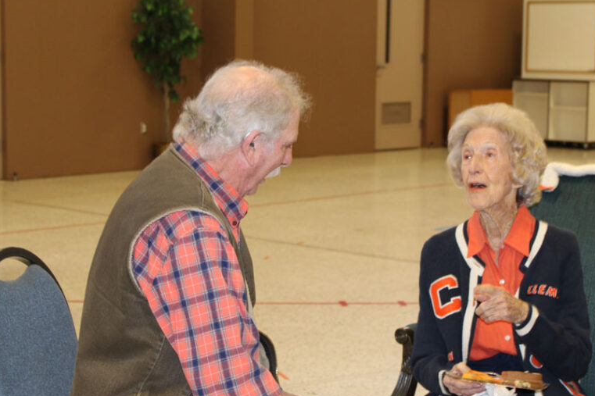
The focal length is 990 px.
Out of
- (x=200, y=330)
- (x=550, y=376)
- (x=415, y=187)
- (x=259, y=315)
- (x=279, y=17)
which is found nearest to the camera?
(x=200, y=330)

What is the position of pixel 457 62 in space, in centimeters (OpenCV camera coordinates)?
(224, -189, 1379)

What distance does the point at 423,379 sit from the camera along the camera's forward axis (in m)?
2.38

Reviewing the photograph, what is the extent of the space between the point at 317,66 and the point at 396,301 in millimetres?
7273

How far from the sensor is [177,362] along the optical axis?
171 centimetres

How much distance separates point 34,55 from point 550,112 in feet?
23.6

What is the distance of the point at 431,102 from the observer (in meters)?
13.5

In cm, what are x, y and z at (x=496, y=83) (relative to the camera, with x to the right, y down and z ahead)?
(290, -168, 1441)

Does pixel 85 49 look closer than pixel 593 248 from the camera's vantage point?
No

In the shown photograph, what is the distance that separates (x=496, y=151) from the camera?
8.31 ft

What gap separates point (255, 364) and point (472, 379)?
2.26 feet

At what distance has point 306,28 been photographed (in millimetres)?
11945

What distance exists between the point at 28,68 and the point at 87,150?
106 cm

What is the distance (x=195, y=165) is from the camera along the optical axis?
1832 mm

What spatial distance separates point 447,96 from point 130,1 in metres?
5.09

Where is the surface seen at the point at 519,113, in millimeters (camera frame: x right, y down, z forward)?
(581, -221, 2580)

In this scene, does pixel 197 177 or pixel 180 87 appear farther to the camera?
pixel 180 87

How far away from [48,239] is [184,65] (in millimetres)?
4686

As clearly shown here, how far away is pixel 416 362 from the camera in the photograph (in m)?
2.43

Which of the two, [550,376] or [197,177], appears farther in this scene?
[550,376]

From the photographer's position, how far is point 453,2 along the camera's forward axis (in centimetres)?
1356

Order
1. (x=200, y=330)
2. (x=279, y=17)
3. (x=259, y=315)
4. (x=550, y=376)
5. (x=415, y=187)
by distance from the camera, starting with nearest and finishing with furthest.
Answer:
(x=200, y=330)
(x=550, y=376)
(x=259, y=315)
(x=415, y=187)
(x=279, y=17)

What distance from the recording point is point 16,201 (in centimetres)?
843
